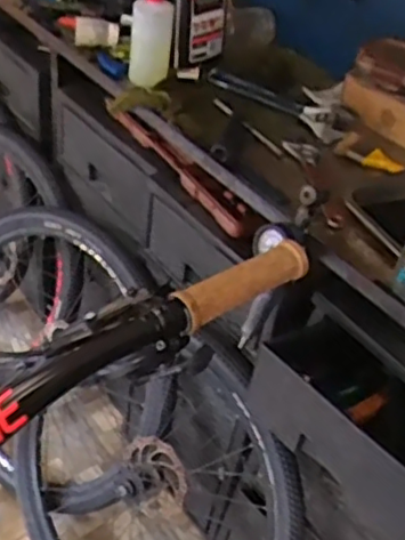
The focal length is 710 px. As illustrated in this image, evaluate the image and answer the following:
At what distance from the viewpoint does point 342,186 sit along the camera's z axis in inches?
45.56

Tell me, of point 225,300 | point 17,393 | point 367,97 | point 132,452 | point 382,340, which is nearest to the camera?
point 17,393

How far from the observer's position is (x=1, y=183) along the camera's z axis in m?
1.932

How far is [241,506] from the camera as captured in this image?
51.50 inches

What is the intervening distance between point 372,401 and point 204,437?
0.483 meters

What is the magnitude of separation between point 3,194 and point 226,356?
1.009m

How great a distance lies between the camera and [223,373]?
1.178m

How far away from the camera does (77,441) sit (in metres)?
1.591

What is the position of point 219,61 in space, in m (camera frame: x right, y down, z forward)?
(0.033, -0.418, 1.419)

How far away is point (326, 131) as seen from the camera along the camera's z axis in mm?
1226

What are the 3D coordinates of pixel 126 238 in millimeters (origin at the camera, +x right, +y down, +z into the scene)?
(-158, -65, 1442)

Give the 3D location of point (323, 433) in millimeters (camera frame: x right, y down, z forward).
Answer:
(161, 219, 961)

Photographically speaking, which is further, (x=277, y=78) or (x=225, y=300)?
(x=277, y=78)

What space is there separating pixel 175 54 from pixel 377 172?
0.457m

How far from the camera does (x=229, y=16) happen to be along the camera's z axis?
55.37 inches

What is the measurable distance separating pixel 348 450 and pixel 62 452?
0.833 metres

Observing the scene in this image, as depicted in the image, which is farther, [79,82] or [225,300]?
[79,82]

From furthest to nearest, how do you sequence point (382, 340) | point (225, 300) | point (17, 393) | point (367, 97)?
point (367, 97), point (382, 340), point (225, 300), point (17, 393)

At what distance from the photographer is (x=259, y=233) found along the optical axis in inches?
38.29

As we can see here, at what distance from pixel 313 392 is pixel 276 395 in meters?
0.081

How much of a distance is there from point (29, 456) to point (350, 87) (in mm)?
949

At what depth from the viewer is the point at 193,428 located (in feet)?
4.697

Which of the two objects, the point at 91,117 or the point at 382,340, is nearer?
the point at 382,340
